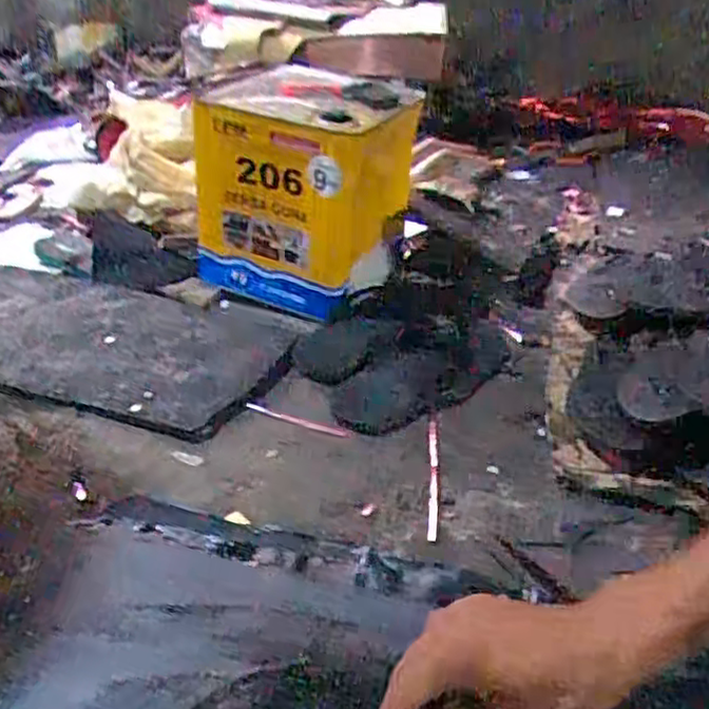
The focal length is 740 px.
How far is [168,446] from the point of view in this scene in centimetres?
74.6

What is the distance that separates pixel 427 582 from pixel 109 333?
0.502m

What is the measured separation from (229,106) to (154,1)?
0.813 m

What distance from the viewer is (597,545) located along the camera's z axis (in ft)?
2.154

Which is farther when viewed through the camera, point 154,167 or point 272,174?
point 154,167

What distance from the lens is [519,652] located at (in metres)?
0.405

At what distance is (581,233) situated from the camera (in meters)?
1.174

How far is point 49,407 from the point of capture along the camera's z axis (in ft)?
2.660

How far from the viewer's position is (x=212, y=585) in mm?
602

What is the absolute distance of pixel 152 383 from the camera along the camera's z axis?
826 millimetres

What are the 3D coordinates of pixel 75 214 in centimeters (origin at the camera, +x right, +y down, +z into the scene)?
(-44.2, -22.1, 117.0)

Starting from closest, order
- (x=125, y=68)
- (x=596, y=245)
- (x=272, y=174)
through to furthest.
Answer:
(x=272, y=174), (x=596, y=245), (x=125, y=68)

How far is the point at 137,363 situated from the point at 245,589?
1.168 ft

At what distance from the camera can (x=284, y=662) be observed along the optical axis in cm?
54.2

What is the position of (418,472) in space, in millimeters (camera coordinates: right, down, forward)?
(62, 114, 719)

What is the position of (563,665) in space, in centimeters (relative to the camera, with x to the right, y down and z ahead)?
(11.2, 16.6, 39.4)

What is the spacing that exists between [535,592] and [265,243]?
533 mm

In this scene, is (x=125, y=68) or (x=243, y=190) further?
(x=125, y=68)

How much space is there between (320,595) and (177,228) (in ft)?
2.155

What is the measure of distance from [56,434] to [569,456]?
528 mm

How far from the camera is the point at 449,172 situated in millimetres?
1162

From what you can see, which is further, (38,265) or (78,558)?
(38,265)

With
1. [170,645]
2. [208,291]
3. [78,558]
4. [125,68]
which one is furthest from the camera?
[125,68]
